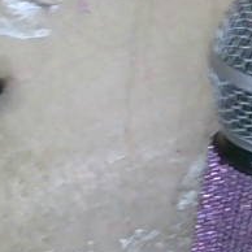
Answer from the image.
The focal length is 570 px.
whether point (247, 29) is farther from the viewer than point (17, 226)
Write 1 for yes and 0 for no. 0
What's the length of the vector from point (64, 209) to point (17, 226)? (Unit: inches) 1 inch
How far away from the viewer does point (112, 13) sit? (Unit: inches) 9 inches
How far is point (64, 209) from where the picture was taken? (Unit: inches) 10 inches
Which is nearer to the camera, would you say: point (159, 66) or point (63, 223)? point (159, 66)
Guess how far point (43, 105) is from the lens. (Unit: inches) 9 inches
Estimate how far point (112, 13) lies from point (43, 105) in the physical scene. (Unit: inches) 2 inches
